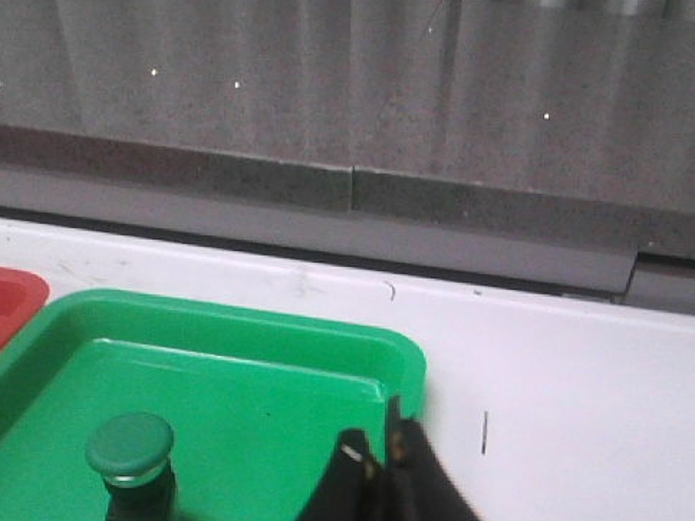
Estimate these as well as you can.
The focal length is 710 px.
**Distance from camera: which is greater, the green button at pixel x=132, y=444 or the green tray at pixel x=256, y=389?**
The green tray

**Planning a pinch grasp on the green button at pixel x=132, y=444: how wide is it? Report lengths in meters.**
0.04 meters

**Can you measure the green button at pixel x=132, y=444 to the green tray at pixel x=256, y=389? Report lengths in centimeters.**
15 centimeters

